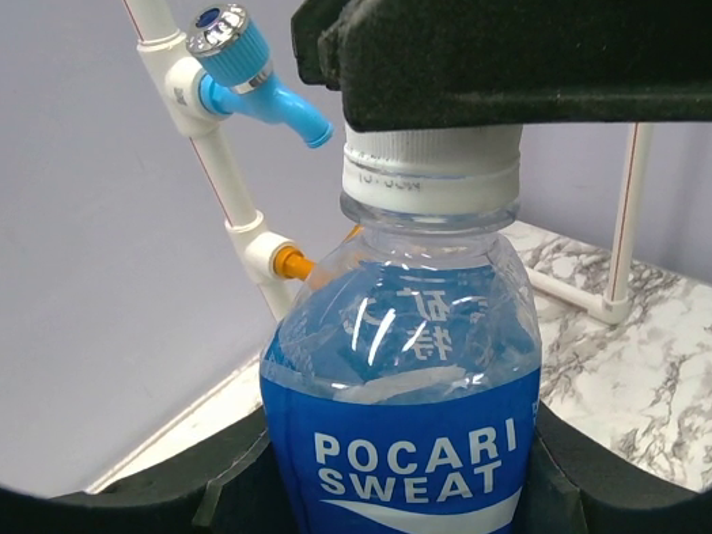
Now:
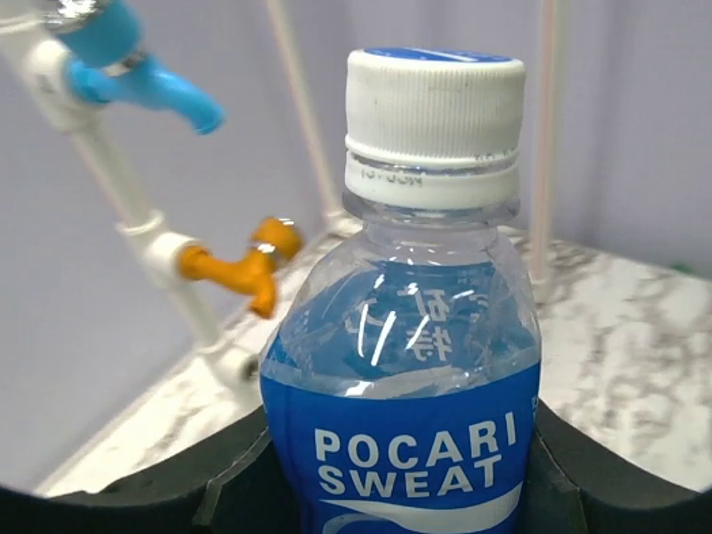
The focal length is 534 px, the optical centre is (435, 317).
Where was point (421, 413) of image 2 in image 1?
moved
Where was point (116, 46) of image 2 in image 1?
[245, 68]
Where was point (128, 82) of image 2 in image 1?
[252, 98]
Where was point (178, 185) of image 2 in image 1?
[275, 186]
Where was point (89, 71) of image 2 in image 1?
[216, 86]
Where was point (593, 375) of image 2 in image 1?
[664, 403]
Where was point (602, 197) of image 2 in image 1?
[689, 221]
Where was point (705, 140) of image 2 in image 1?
out of view
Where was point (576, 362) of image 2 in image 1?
[648, 387]
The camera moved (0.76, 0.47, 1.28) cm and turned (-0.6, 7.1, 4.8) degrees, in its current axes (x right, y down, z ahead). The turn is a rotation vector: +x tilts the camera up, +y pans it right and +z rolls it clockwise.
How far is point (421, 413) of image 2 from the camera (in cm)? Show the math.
In image 1: it moved, so can't triangulate
Estimated depth ≈ 8.7 cm
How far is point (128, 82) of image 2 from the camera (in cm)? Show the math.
In image 1: (252, 98)
Lens distortion: small
Without the rotation = (252, 98) rotated by (0.6, -7.1, -4.8) degrees = (154, 99)
Parallax in x = 154 - 128 = 26 px
Pixels from centre = 154 - 435 = -281 px
Depth = (focal length * move right - pixels from centre * move ahead) / parallax = (534 * 0.76 - (-281) * 1.28) / 26 = (405.84 - (-359.68)) / 26 = 765.52 / 26 = 29.4 cm
